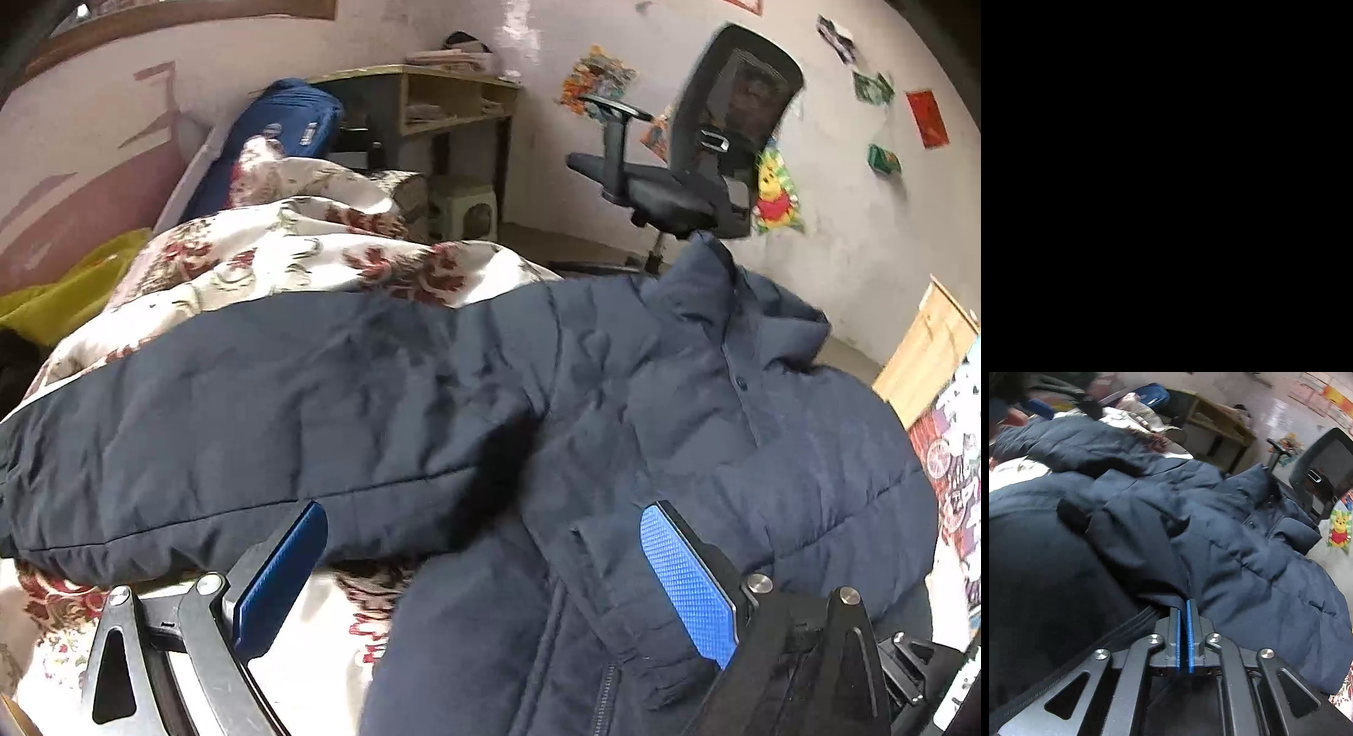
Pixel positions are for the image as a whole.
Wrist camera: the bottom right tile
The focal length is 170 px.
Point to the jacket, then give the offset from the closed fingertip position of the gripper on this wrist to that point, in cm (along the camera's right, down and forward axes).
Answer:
[1234, 554], offset (5.8, -4.2, 4.2)

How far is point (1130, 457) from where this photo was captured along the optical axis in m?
0.280

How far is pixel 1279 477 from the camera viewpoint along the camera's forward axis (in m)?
1.353

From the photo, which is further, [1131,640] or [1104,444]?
[1104,444]

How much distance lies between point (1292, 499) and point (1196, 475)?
0.724 metres

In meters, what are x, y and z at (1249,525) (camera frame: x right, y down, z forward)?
(0.143, -0.054, 0.290)

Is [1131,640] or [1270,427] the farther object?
[1270,427]

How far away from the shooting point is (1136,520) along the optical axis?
0.464ft

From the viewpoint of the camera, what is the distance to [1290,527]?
30.3cm

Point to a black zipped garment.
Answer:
(1024, 582)

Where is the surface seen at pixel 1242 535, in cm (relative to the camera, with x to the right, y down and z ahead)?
(8.5, -2.3, 19.2)

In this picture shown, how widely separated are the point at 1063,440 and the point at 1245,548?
13.18 inches

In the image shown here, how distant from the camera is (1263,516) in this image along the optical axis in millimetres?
320

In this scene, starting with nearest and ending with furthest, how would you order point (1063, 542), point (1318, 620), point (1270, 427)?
1. point (1063, 542)
2. point (1318, 620)
3. point (1270, 427)

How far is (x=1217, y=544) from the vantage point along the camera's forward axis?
0.558 feet

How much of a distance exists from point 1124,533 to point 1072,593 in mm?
62

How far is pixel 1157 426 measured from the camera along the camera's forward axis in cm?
51.8

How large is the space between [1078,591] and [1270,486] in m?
0.389

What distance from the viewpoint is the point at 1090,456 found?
21.4cm
